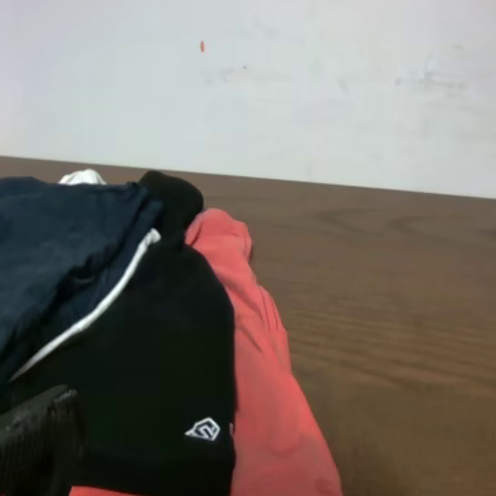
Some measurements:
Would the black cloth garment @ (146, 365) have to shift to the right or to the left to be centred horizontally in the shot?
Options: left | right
right
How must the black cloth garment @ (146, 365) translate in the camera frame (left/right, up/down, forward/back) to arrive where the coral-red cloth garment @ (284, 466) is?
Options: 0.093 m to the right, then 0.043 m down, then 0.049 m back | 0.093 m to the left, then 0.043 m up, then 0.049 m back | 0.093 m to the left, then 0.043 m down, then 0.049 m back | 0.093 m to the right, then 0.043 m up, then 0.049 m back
0.093 m to the right, then 0.043 m down, then 0.049 m back
